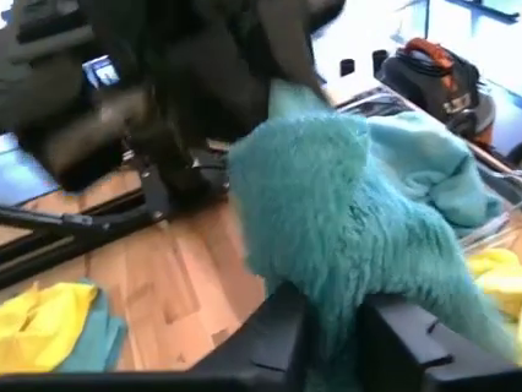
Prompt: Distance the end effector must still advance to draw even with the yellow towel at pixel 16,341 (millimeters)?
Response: Roughly 227 mm.

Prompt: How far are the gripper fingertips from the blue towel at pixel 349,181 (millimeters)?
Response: About 31 mm.

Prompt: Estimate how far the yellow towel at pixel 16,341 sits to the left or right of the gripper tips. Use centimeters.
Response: 28.7 cm left.

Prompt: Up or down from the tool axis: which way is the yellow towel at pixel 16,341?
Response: Down.

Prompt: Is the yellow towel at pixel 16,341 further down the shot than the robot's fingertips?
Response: Yes.

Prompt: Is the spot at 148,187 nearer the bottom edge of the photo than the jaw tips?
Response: No.

